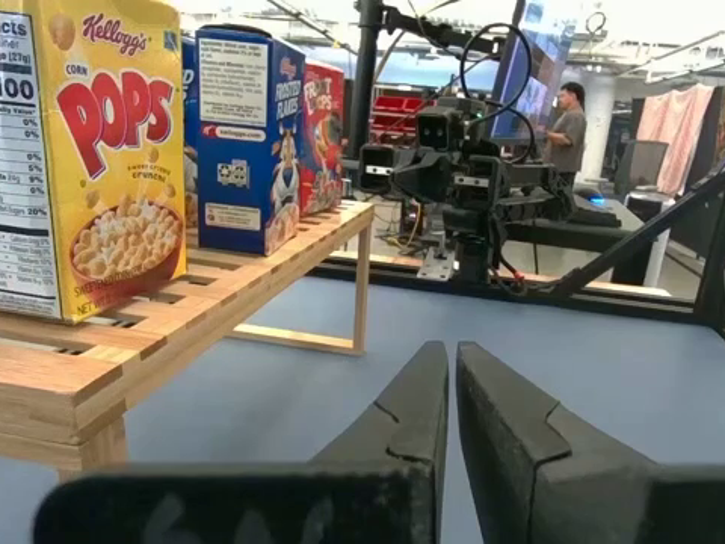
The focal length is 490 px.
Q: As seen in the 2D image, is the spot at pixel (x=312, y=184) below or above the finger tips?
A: above
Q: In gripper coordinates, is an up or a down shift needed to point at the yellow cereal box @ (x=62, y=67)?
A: up
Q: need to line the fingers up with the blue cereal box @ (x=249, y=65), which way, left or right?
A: left
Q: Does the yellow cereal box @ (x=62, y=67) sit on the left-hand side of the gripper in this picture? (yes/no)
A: yes
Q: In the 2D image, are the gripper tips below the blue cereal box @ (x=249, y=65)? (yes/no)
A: yes
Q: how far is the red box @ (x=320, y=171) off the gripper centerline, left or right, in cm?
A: 8.0 centimetres left
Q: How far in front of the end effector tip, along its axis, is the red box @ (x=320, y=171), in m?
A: about 0.296 metres
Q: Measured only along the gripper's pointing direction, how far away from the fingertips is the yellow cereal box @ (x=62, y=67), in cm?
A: about 7.1 centimetres
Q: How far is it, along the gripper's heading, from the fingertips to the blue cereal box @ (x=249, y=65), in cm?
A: about 17.9 centimetres
